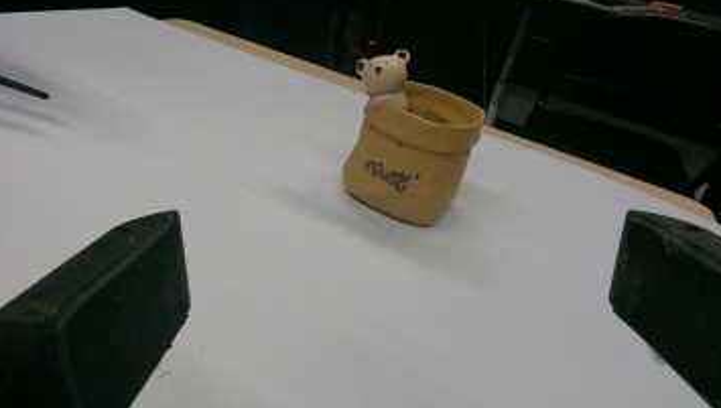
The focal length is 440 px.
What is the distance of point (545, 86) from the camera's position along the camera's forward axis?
106.8cm

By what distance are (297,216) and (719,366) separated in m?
0.245

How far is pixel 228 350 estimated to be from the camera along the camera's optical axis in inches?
7.84

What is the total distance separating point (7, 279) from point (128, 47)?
37.9 centimetres

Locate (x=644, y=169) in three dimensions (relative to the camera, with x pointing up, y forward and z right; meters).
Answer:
(0.084, 1.057, 0.686)

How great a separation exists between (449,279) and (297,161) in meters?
0.157

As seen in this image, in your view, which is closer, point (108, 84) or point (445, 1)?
point (108, 84)

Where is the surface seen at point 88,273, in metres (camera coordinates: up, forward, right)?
(-0.010, 0.063, -0.039)

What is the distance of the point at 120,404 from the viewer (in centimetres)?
6.6

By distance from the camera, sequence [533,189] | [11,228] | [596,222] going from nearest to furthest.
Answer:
1. [11,228]
2. [596,222]
3. [533,189]

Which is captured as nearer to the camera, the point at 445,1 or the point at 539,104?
the point at 539,104

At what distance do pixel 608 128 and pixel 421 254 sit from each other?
120.9 cm

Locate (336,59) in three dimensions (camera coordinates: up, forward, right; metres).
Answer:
(0.625, 1.902, -0.105)

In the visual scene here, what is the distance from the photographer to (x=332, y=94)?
495mm

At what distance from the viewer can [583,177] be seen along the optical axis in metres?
0.423

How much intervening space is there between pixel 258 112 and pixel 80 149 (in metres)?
0.156

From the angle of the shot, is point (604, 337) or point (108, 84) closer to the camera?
point (604, 337)

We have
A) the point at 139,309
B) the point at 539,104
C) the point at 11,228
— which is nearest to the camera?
the point at 139,309

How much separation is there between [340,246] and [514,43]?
1509mm

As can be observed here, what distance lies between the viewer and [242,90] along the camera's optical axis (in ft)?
1.495

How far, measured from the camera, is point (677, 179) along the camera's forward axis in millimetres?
1052

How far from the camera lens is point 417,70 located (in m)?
2.070

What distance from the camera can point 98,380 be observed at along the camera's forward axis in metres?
0.061
